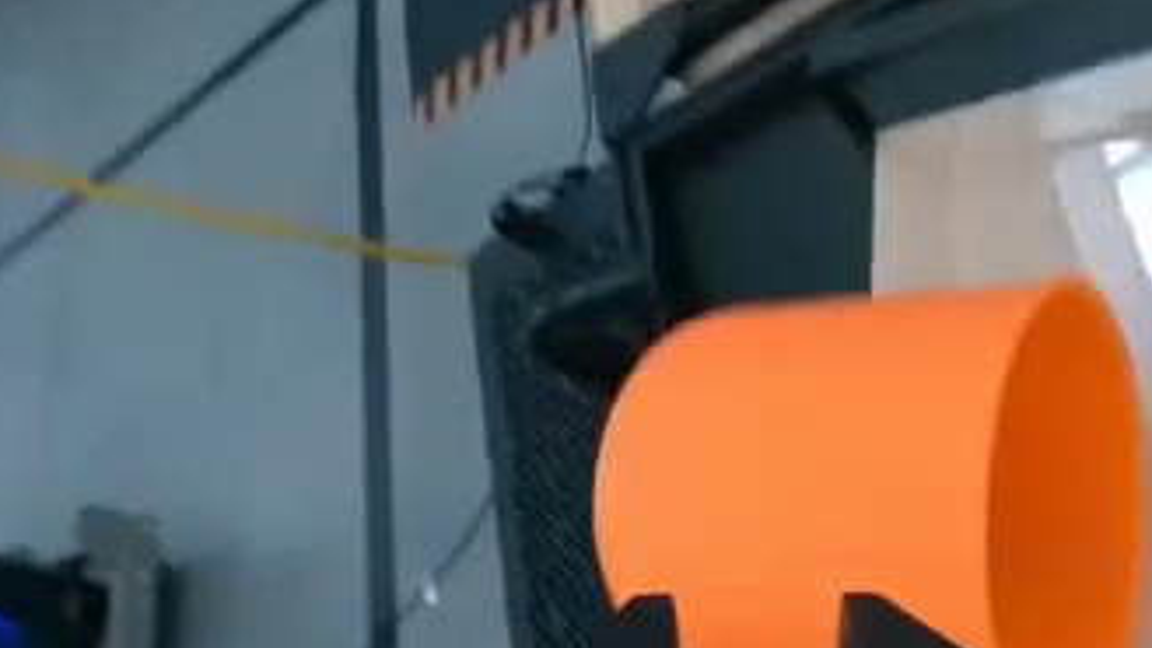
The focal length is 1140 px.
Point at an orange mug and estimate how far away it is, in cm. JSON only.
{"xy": [877, 499], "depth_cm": 19.1}
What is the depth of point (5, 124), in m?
3.794
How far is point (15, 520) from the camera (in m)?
2.850
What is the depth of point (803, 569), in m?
0.201
